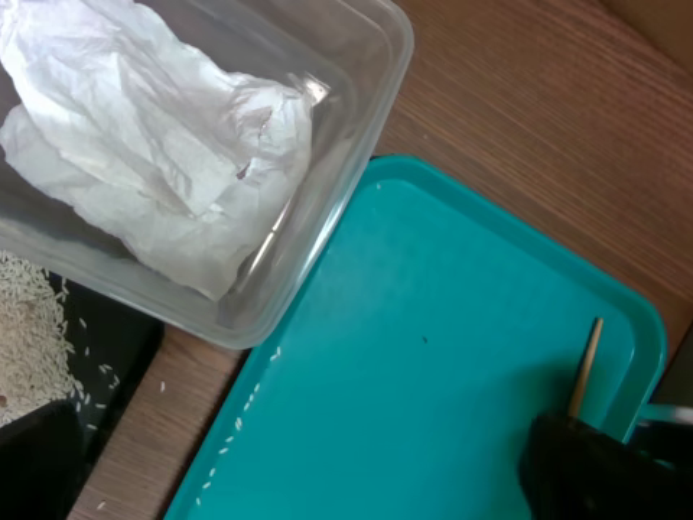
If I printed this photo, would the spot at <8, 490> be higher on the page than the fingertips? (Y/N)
N

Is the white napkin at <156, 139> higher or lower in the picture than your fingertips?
higher

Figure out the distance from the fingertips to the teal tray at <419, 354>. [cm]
27.0

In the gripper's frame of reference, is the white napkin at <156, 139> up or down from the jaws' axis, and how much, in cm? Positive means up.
2.1

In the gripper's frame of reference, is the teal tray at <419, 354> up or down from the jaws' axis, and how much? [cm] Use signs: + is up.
-14.3

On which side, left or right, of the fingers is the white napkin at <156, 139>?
left

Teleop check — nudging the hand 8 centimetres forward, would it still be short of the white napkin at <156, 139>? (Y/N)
Y

